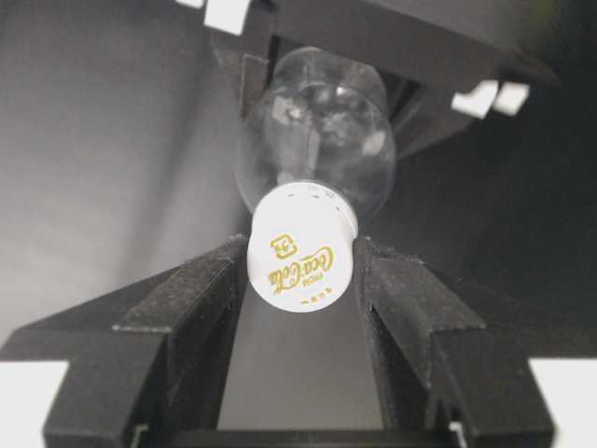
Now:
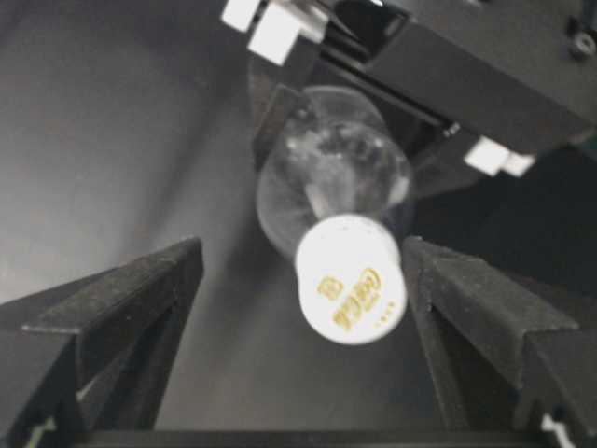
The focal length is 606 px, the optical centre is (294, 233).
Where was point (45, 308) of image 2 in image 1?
on the gripper
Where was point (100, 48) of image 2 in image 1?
[85, 29]
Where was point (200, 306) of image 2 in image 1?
hidden
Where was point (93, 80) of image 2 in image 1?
[83, 62]
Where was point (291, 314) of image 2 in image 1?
hidden
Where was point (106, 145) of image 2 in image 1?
[105, 124]
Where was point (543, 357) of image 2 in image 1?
on the gripper
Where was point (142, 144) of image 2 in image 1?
[138, 120]
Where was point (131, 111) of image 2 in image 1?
[123, 89]
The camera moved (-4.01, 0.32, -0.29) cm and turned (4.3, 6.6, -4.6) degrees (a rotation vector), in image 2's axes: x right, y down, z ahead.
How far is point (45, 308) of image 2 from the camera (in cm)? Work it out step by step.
Match in image 1: it moves with the camera, so can't triangulate
Estimated depth: about 9.9 cm
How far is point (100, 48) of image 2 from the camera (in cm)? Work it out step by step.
Match in image 1: (85, 29)
Lens distortion: small
Corrected for the turn = (85, 29) rotated by (-4.3, -6.6, 4.6) degrees = (25, 51)
Disparity in x = 25 - 100 = -75 px
Pixels from centre = 25 - 294 = -269 px
Depth = (focal length * move right - pixels from centre * move ahead) / disparity = (606 * (-4.01) - (-269) * (-0.29)) / (-75) = (-2430.06 - 78.01) / (-75) = -2508.07 / (-75) = 33.4 cm
